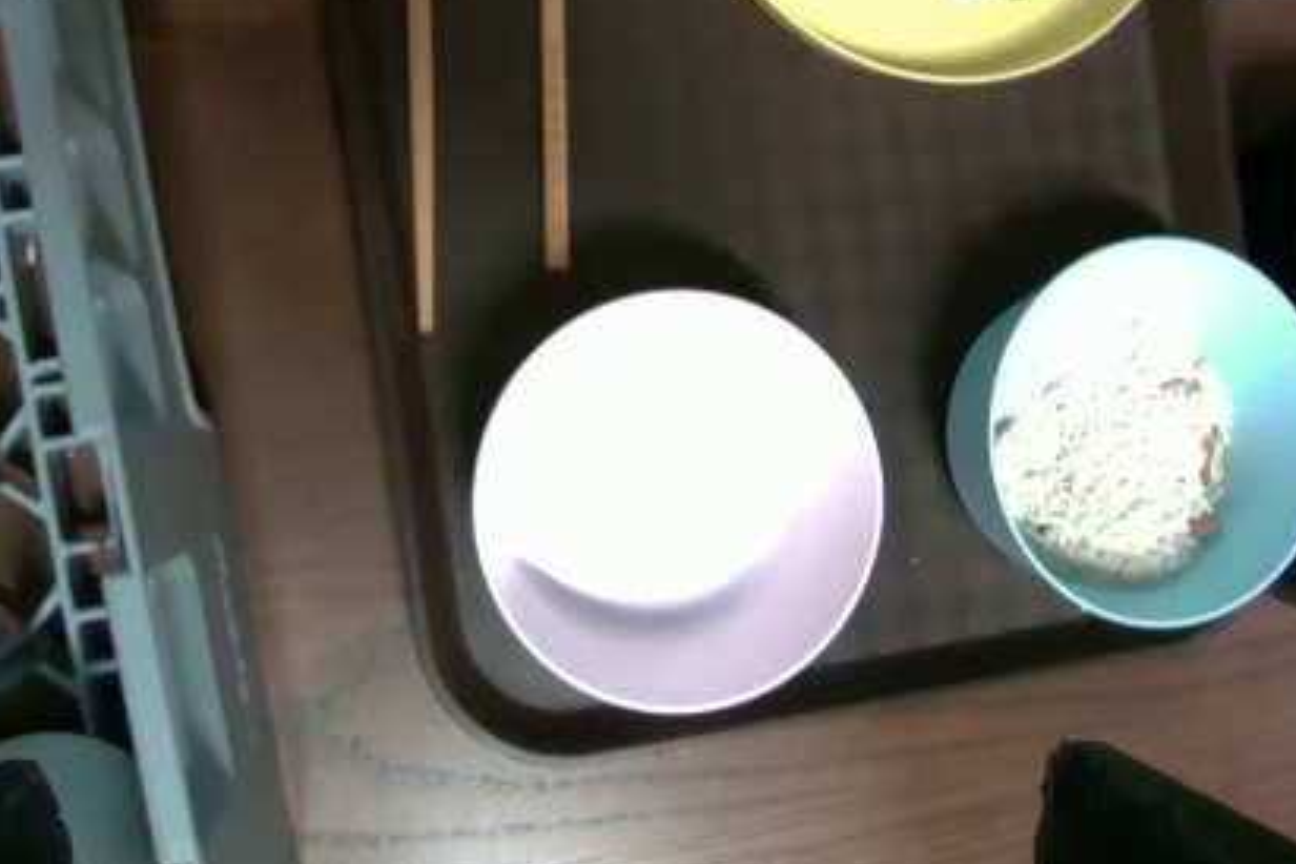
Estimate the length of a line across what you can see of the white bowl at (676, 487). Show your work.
Actual size ≈ 12.1 cm
Opposite edges: (677, 291), (677, 711)
Size in pixels = 711 - 291 = 420 px
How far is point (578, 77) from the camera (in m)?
0.335
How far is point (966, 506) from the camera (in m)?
0.351
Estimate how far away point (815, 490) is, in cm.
32.1
